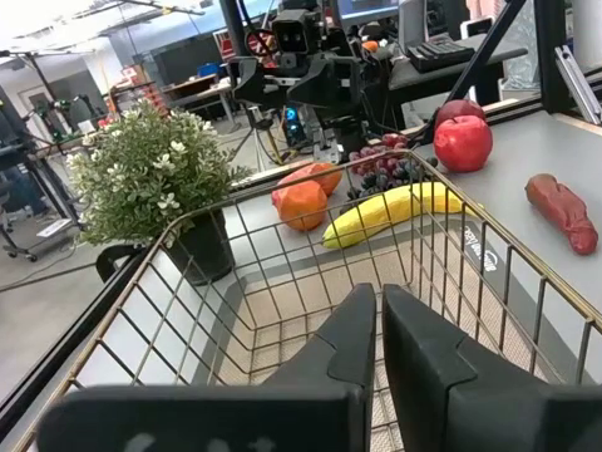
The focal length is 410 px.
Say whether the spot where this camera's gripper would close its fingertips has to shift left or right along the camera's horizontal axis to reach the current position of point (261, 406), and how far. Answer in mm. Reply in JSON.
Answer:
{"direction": "left", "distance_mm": 24}

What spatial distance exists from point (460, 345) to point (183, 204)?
40.0cm

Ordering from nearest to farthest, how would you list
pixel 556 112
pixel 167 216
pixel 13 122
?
pixel 167 216, pixel 556 112, pixel 13 122

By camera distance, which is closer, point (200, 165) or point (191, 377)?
point (191, 377)

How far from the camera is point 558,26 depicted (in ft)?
1.948

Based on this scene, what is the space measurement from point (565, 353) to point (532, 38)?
2.140 ft

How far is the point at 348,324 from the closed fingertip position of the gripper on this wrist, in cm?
3.2

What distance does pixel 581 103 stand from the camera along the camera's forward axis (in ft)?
1.799

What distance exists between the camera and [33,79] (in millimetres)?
3689

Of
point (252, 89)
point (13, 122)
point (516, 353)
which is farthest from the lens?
point (13, 122)

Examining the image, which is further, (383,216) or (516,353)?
(383,216)

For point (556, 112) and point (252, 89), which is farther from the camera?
point (556, 112)

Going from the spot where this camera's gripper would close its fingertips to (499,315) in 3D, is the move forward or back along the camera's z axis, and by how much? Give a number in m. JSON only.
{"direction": "forward", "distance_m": 0.163}

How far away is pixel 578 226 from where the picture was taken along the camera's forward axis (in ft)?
0.991

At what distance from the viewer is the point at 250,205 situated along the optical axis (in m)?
0.566

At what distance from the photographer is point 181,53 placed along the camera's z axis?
3.829 metres

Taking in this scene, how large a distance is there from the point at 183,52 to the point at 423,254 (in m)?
3.999

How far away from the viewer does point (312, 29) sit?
0.479 m

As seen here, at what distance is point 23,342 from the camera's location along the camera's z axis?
206.1 cm

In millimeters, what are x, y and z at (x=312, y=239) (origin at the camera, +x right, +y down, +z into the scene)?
(14, 15, 451)

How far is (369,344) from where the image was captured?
7.0 cm

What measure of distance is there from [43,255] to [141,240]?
10.059ft

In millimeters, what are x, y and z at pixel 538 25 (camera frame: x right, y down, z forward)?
(377, -318, 608)

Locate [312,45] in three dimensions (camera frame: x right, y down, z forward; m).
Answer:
(0.015, -0.214, 0.485)

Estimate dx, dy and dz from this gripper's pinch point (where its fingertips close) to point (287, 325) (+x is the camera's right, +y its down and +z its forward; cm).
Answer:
(-3.1, 6.1, 22.2)

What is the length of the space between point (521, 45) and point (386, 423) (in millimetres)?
689

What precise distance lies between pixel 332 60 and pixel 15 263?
3.289 metres
